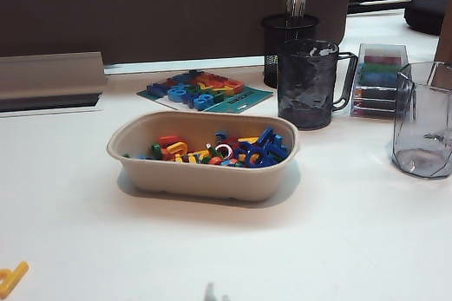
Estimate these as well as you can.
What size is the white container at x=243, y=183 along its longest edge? 17.8 cm
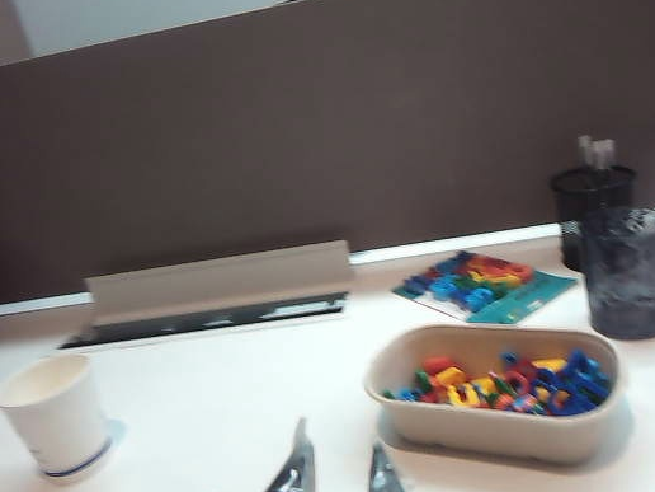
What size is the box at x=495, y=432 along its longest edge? 18.4 cm
